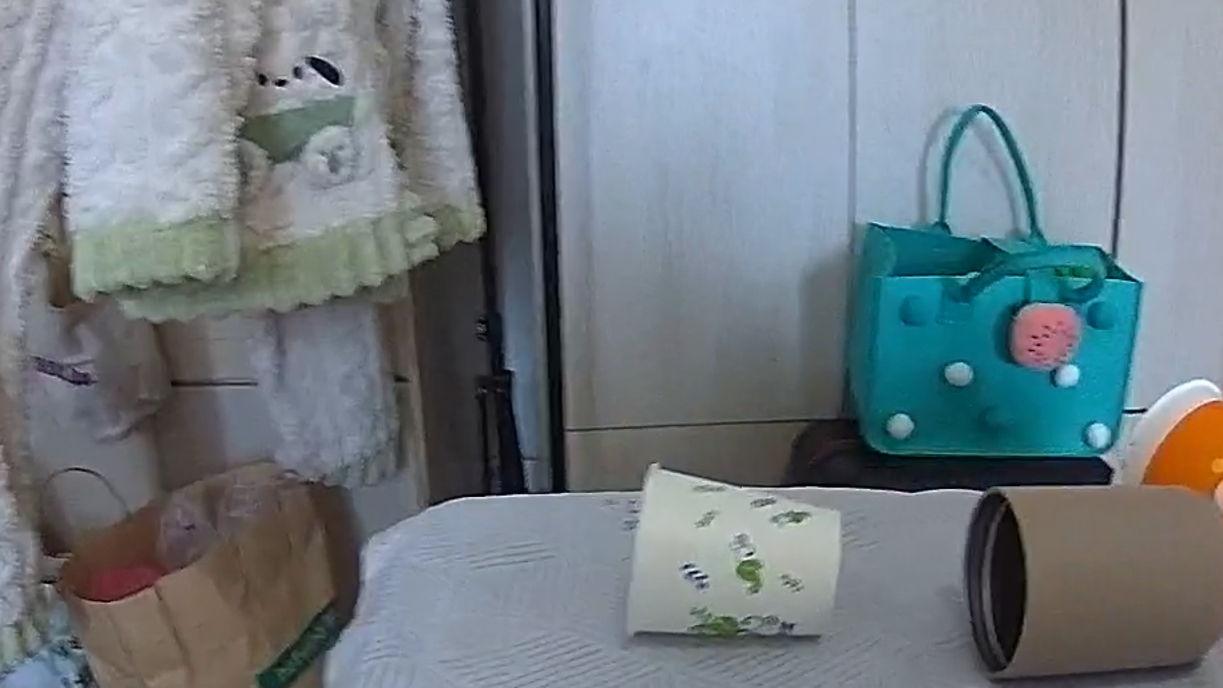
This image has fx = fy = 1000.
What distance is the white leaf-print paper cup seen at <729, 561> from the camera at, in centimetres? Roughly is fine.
I'd say 38 centimetres.
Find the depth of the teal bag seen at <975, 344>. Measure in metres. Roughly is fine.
Approximately 0.92 metres.
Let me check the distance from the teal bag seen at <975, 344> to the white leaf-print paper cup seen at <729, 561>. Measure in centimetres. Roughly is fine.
Roughly 65 centimetres in a straight line.
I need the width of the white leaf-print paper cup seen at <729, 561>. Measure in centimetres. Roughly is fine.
Probably around 8 centimetres.
